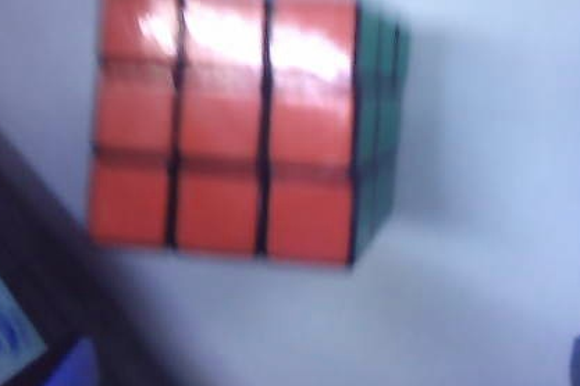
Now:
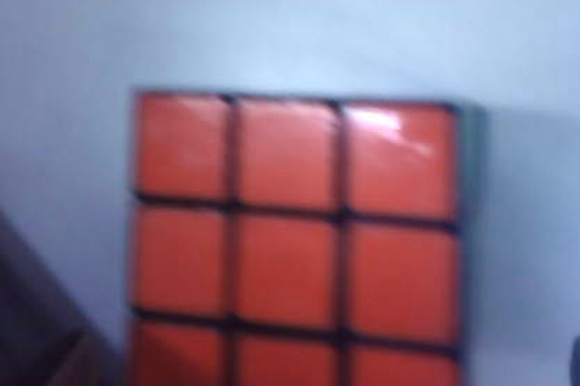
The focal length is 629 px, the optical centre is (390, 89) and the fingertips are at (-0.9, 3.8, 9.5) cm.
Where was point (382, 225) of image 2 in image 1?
[301, 80]
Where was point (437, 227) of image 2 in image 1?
[345, 82]
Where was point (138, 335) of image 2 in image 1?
[96, 171]
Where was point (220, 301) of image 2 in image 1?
[165, 142]
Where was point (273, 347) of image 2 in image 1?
[207, 179]
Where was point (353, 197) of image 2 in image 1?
[278, 59]
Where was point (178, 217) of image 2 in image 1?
[133, 75]
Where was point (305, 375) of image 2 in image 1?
[233, 201]
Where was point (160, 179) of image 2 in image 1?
[120, 45]
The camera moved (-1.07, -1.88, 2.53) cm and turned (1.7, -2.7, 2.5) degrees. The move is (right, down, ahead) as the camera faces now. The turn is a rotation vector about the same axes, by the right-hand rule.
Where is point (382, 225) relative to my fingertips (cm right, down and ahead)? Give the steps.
In image 1: (301, 80)
Lens distortion: small
Without the rotation = (301, 80) rotated by (-1.7, 2.7, -2.5) degrees = (331, 102)
Disparity in y = 102 − 225 = -123 px
Pixels from centre = 102 − 89 = 13 px
Depth = (focal length × move down − pixels from centre × move ahead) / disparity = (629 × (-1.88) − 13 × 2.53) / (-123) = (-1182.52 − 32.89) / (-123) = -1215.41 / (-123) = 9.9 cm
Right of the camera = (x − centre x) × depth / focal length = (382 − 390) × 9.9 / 629 = -0.1 cm
Down from the camera = (y − centre y) × depth / focal length = (225 − 89) × 9.9 / 629 = 2.1 cm
Offset = (right, down, depth) − fingertips = (-0.1, 2.1, 9.9) − (-0.9, 3.8, 9.5) = (0.8, -1.7, 0.4) cm
Would closing now pinch that exact spot? maybe
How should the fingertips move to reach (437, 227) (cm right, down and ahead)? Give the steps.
In image 1: (345, 82)
Lens distortion: small
Without the rotation = (345, 82) rotated by (-1.7, 2.7, -2.5) degrees = (375, 102)
Disparity in y = 102 − 227 = -125 px
Pixels from centre = 102 − 89 = 13 px
Depth = (focal length × move down − pixels from centre × move ahead) / disparity = (629 × (-1.88) − 13 × 2.53) / (-125) = (-1182.52 − 32.89) / (-125) = -1215.41 / (-125) = 9.7 cm
Right of the camera = (x − centre x) × depth / focal length = (437 − 390) × 9.7 / 629 = 0.7 cm
Down from the camera = (y − centre y) × depth / focal length = (227 − 89) × 9.7 / 629 = 2.1 cm
Offset = (right, down, depth) − fingertips = (0.7, 2.1, 9.7) − (-0.9, 3.8, 9.5) = (1.6, -1.7, 0.2) cm
Would closing now pinch that exact spot? maybe
